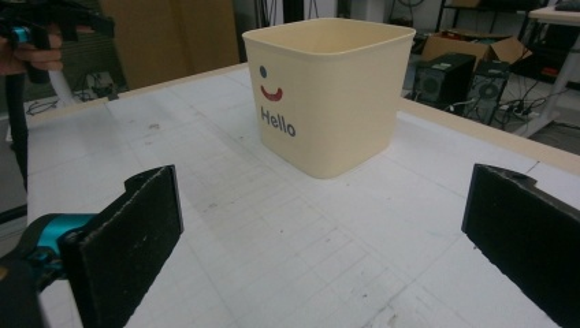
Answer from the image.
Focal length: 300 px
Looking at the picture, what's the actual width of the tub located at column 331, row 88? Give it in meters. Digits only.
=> 0.180
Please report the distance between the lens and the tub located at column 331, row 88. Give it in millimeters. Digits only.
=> 281
